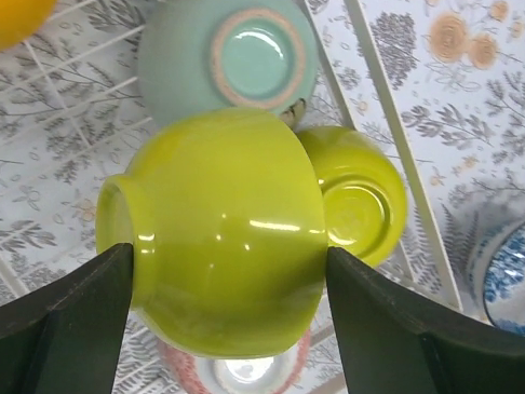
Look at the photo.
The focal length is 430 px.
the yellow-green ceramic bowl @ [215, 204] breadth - 2.9 inches
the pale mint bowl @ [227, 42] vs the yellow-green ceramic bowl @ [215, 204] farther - The pale mint bowl
